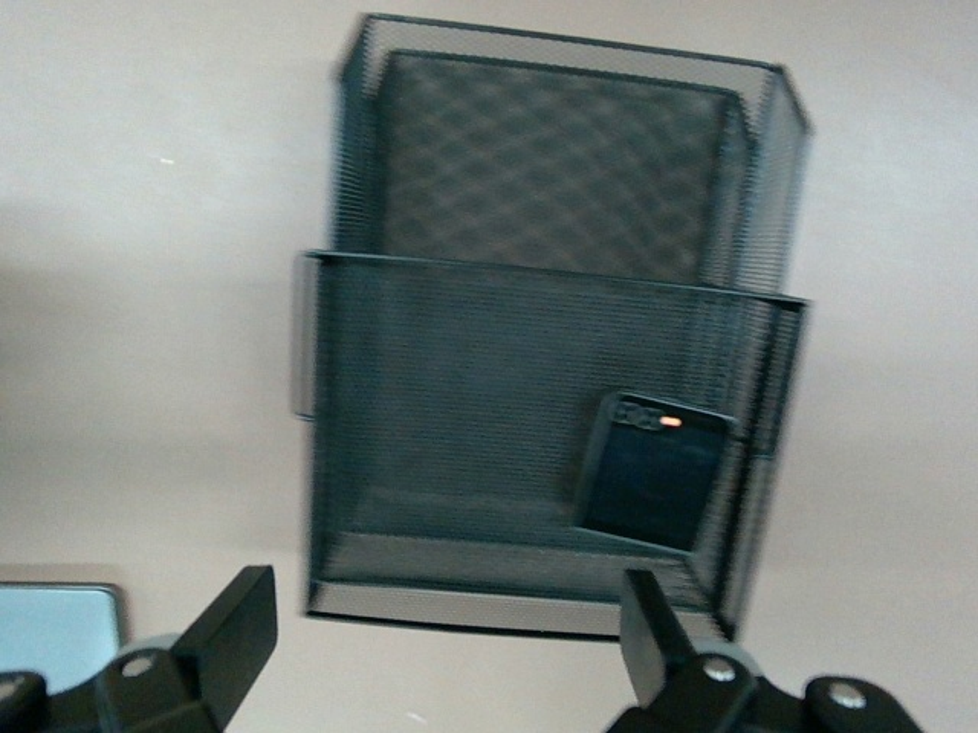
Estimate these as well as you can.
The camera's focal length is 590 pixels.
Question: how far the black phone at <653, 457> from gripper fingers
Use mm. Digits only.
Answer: 184

